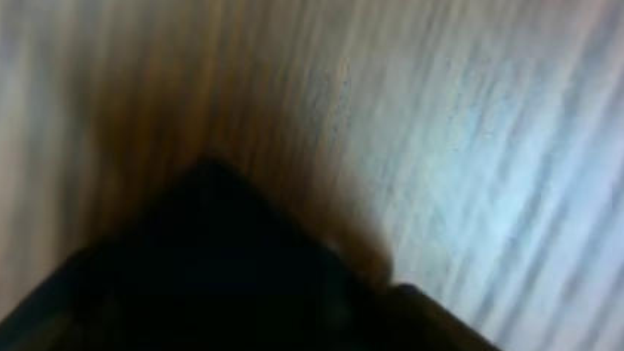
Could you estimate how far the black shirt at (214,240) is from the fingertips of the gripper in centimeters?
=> 1.8 cm.
